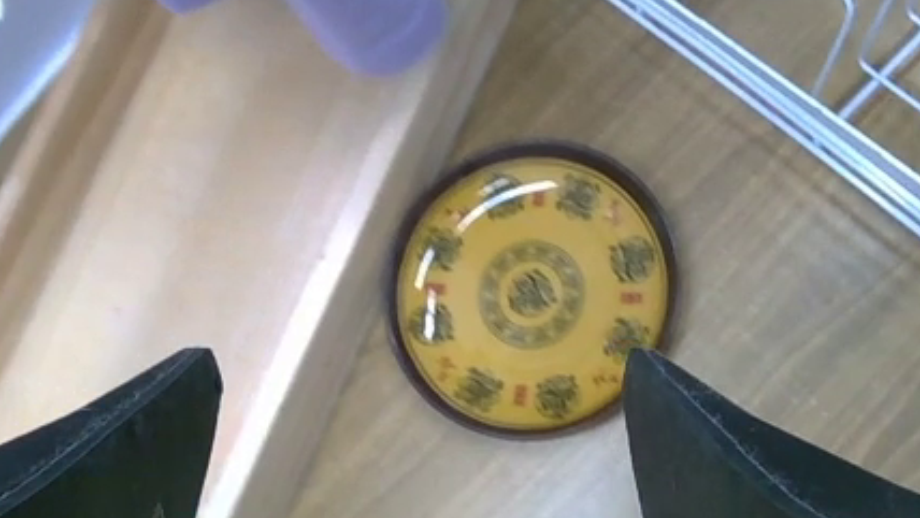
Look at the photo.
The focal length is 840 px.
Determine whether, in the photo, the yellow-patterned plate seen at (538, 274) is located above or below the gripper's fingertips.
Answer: The yellow-patterned plate seen at (538, 274) appears above the gripper's fingertips in the photo.
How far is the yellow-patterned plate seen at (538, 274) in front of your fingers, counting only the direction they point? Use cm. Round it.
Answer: That'd be 19 cm.
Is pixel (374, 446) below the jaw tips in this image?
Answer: Yes.
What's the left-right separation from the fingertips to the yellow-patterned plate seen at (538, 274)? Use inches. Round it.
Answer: Probably 2 in to the right.
